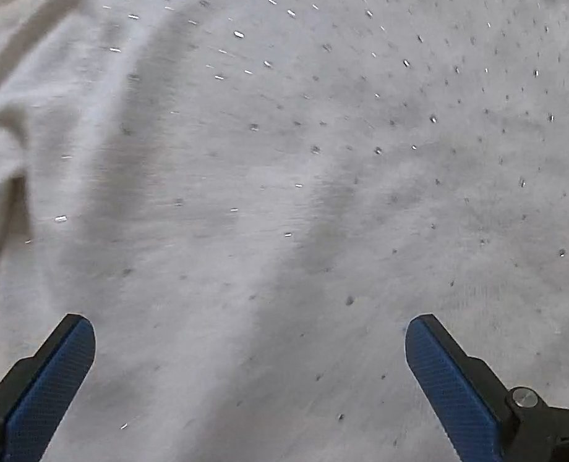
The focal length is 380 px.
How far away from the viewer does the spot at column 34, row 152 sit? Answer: Close to 22.1 cm.
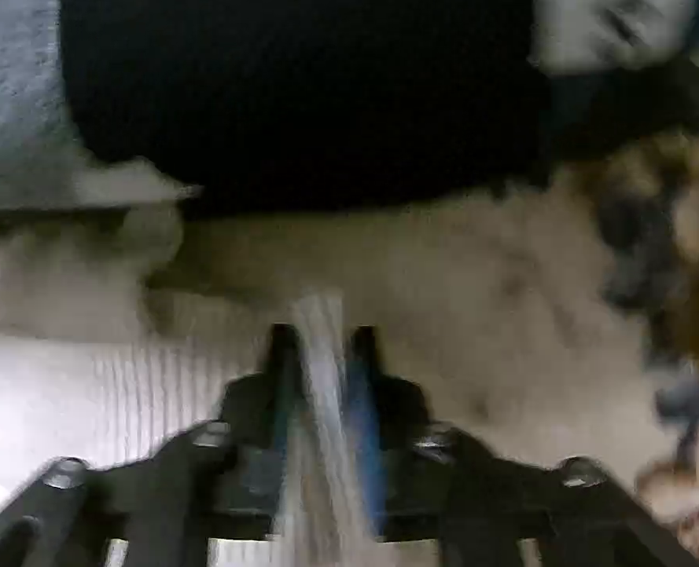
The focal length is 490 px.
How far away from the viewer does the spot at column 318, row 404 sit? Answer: Close to 12.4 cm.
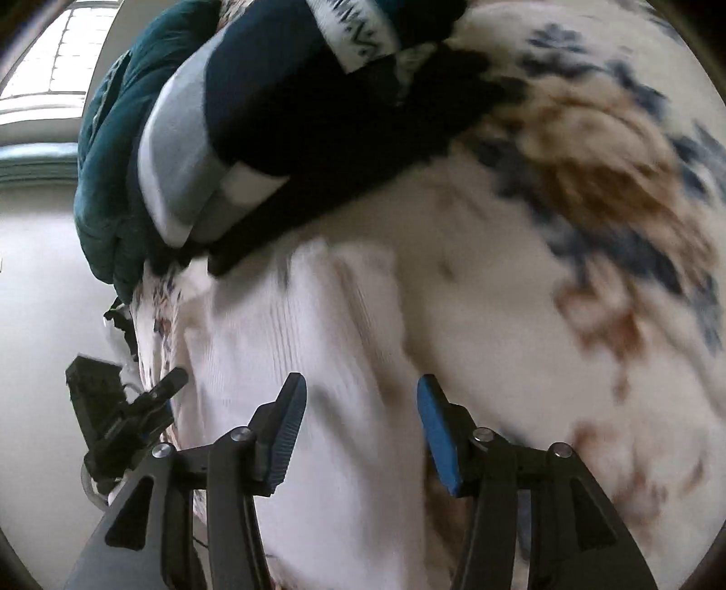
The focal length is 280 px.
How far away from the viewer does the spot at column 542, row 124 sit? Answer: Close to 12.2 cm.
